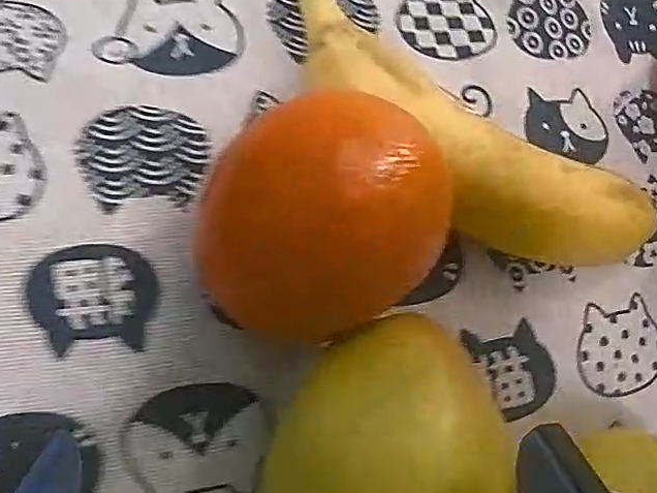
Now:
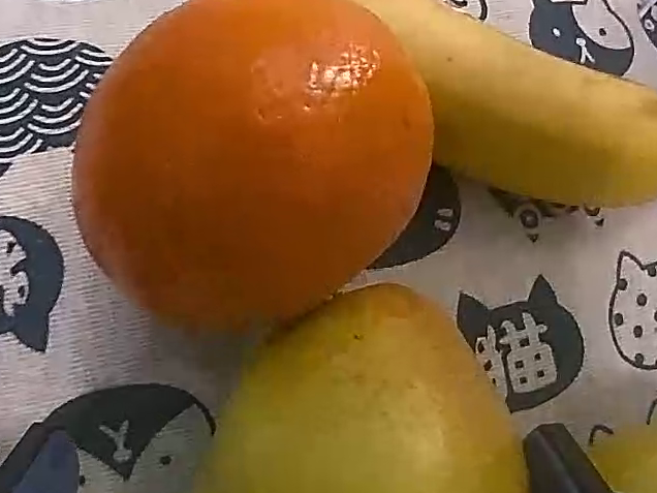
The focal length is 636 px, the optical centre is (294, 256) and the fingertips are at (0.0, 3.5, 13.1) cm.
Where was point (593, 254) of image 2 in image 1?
[566, 304]
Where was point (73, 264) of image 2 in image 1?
[168, 287]
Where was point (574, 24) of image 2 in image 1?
[560, 119]
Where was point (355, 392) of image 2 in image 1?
[388, 398]
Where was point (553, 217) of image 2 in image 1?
[535, 273]
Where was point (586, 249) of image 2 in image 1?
[560, 299]
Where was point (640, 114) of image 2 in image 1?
[609, 196]
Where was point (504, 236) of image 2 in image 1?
[496, 286]
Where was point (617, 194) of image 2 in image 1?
[587, 257]
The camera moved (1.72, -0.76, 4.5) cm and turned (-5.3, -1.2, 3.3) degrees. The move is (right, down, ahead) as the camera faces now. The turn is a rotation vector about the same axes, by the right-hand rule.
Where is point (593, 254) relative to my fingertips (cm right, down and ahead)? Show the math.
Match in image 1: (566, 304)
Lens distortion: too large to triangulate
Depth by eye: about 16.2 cm
Right of the camera: about 8.3 cm
Down from the camera: about -0.1 cm
From the fingertips = (right, down, depth) - fingertips = (8.3, -0.1, 16.2) - (0.0, 3.5, 13.1) = (8.3, -3.6, 3.1) cm
Between the fingers? no
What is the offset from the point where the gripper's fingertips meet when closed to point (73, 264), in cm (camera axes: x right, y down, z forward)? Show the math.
Match in image 1: (168, 287)
Lens distortion: small
With the camera's turn undone = (168, 287) rotated by (5.3, 1.2, -3.3) degrees = (182, 235)
Parallax in x = 182 - 73 = 109 px
Pixels from centre = 182 - 294 = -112 px
Depth = (focal length * move right - pixels from centre * move ahead) / parallax = (636 * 1.72 - (-112) * 4.5) / 109 = (1093.92 - (-504)) / 109 = 1597.92 / 109 = 14.7 cm
Right of the camera: about -5.3 cm
Down from the camera: about 0.2 cm
From the fingertips = (right, down, depth) - fingertips = (-5.3, 0.2, 14.7) - (0.0, 3.5, 13.1) = (-5.3, -3.3, 1.6) cm
Between the fingers? no
